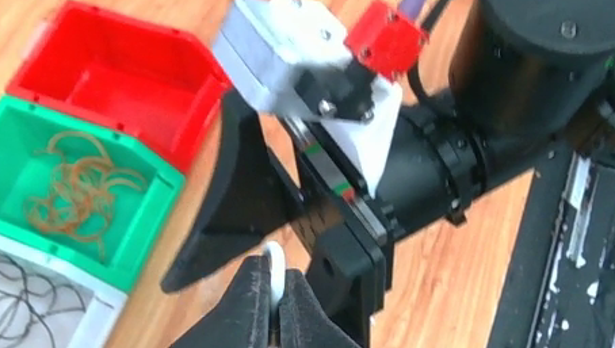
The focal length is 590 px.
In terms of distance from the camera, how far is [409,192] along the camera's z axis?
0.258 metres

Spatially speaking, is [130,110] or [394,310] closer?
[394,310]

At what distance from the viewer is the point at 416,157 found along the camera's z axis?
26.0cm

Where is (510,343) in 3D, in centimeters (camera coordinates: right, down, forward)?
(17.8, 15.0, 51.7)

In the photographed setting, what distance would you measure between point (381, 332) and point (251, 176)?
0.947 feet

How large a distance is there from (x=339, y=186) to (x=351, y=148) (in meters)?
0.016

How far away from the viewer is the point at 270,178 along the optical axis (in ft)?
0.956

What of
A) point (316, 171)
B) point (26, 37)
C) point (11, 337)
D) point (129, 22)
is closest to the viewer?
point (316, 171)

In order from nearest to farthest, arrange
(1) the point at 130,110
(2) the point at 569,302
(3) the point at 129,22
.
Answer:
(2) the point at 569,302 → (3) the point at 129,22 → (1) the point at 130,110

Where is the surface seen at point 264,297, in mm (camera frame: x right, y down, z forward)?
(-9, 25, 115)

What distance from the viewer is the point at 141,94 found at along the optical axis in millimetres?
621

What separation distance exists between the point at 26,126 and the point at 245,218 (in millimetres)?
343

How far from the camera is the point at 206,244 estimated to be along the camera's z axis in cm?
29.8

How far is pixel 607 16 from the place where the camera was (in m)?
0.206

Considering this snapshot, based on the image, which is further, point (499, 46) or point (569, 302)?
point (569, 302)

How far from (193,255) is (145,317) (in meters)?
0.254

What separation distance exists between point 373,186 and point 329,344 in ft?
0.463

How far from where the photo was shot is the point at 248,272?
5.11 inches

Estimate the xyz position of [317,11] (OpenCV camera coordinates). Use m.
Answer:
(0.003, -0.057, 0.210)

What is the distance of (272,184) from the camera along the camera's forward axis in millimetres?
296

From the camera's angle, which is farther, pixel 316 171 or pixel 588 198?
pixel 588 198

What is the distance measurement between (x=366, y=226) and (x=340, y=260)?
0.018m

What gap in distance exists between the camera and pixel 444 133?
26.5 cm
